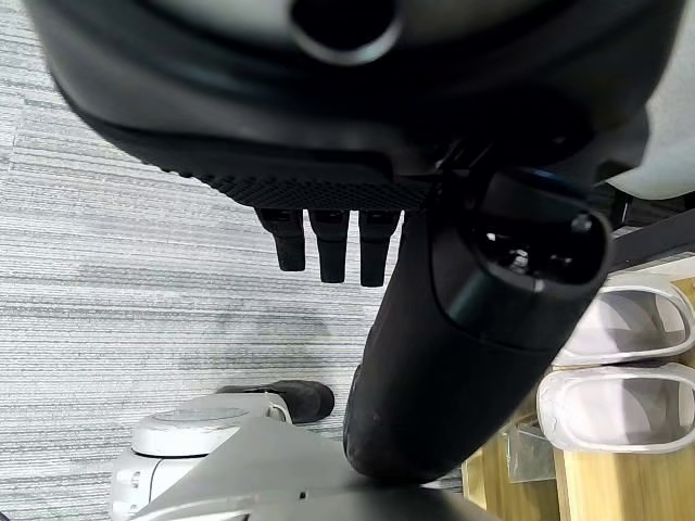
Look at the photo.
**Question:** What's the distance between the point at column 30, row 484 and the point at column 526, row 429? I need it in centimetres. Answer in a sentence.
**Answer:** The point at column 526, row 429 lies at a distance from the point at column 30, row 484 of about 67.4cm.

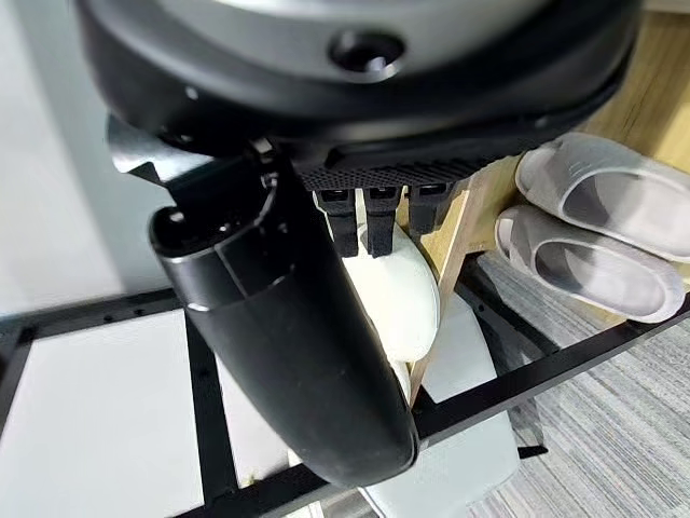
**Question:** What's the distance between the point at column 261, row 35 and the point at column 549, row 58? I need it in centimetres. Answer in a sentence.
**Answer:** The point at column 549, row 58 lies at a distance from the point at column 261, row 35 of about 3.7cm.

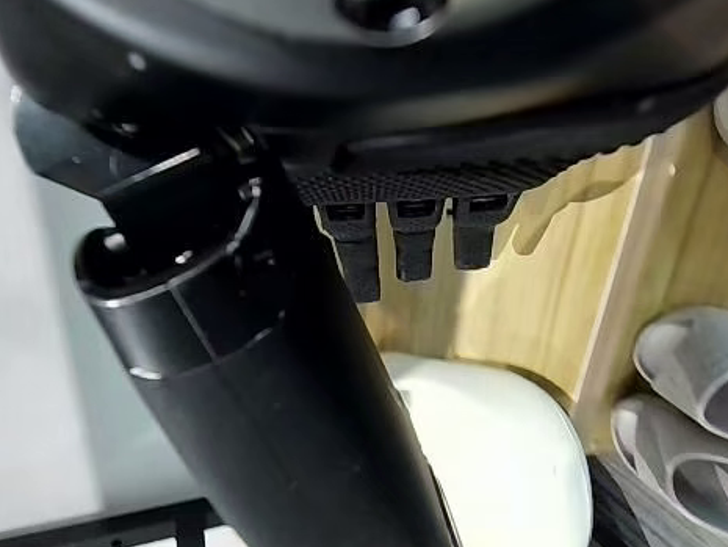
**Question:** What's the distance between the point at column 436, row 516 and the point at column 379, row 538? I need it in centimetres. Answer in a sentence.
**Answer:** The point at column 379, row 538 lies at a distance from the point at column 436, row 516 of about 1.2cm.

